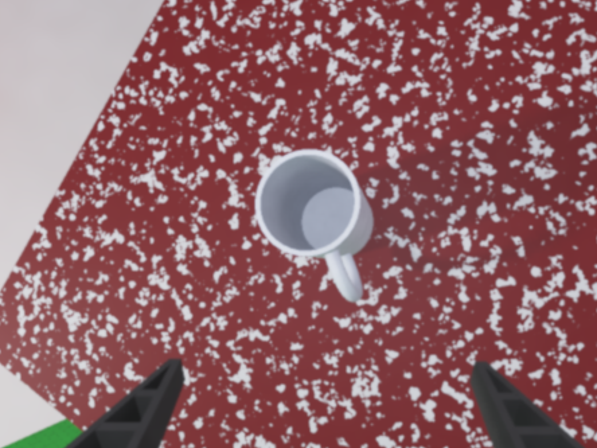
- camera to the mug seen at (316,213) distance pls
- 36.4 cm
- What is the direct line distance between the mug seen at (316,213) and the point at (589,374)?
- 25.6 cm
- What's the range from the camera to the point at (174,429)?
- 38.1 cm
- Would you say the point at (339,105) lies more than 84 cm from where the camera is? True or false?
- false
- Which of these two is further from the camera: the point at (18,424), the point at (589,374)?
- the point at (18,424)
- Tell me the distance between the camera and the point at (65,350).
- 41.9 cm
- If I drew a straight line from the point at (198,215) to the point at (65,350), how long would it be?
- 19.3 cm
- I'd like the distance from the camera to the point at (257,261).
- 37.7 cm
